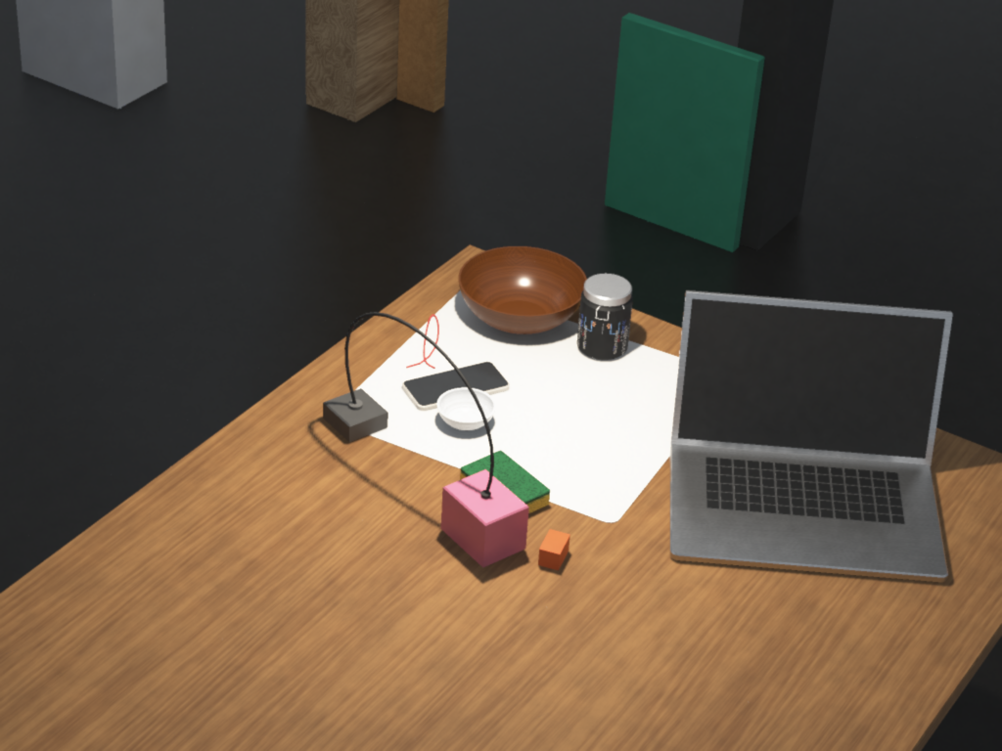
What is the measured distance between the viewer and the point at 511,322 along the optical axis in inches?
121.31

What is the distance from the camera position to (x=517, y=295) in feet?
10.571

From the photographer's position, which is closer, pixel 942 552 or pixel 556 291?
pixel 942 552

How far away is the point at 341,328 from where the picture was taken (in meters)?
4.668

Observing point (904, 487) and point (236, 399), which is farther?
point (236, 399)

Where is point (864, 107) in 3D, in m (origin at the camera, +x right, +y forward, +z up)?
(0.975, 5.663, 0.721)

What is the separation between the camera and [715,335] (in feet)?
9.417

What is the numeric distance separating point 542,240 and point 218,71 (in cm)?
116.0

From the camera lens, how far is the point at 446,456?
289.4 cm

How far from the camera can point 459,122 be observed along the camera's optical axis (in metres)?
5.472

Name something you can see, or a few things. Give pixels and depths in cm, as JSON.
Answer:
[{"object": "jar", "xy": [605, 317], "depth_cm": 305.3}, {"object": "bowl", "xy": [522, 288], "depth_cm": 322.8}]

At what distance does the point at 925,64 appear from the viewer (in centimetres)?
589.4

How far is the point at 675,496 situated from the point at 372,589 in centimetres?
44.3

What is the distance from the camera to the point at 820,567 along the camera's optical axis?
2.726 meters

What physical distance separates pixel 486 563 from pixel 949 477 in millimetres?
680

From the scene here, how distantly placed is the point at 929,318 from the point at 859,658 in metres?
0.509

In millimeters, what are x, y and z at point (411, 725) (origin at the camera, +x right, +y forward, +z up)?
(-105, 2469, -409)
